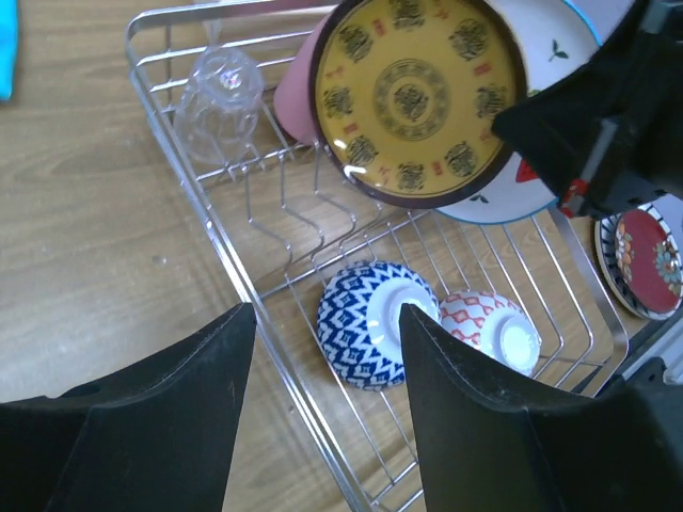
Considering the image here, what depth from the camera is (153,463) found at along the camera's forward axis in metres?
0.072

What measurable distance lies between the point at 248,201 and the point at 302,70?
12.0cm

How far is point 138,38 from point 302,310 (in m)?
0.284

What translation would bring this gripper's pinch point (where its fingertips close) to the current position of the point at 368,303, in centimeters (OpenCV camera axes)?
(2.5, 1.4, 17.8)

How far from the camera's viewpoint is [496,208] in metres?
0.401

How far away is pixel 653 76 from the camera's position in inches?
6.03

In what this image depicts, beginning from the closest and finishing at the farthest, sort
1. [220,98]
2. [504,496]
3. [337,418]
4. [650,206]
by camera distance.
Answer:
[504,496]
[220,98]
[337,418]
[650,206]

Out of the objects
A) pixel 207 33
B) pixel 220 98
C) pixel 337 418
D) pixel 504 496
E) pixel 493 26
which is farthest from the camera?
pixel 207 33

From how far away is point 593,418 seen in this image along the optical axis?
4.0cm

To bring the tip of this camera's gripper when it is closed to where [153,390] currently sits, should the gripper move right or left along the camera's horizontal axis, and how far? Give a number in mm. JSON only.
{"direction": "left", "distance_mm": 28}

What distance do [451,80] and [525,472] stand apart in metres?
0.257

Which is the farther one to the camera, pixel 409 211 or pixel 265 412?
pixel 409 211

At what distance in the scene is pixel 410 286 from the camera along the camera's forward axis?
342 mm

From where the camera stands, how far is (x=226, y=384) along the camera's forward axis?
116 millimetres

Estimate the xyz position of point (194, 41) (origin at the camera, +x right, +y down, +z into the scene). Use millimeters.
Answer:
(-141, -208, 391)

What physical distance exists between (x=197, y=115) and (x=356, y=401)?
274mm

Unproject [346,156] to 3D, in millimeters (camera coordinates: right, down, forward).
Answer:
(1, -79, 315)

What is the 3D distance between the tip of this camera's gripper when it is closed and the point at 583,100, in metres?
0.164

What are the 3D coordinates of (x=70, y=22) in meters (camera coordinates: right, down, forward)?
(-0.229, -0.199, 0.346)

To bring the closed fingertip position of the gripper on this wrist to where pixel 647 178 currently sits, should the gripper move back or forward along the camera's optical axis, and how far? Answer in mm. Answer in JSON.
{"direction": "forward", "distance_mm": 28}

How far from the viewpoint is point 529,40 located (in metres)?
0.343

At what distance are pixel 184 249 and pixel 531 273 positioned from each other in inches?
16.28

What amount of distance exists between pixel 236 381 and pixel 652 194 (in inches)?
8.06

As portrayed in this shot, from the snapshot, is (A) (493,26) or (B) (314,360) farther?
(B) (314,360)

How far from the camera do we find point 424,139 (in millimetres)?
291

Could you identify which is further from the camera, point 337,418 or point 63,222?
point 337,418

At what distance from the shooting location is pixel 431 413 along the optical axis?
9.9cm
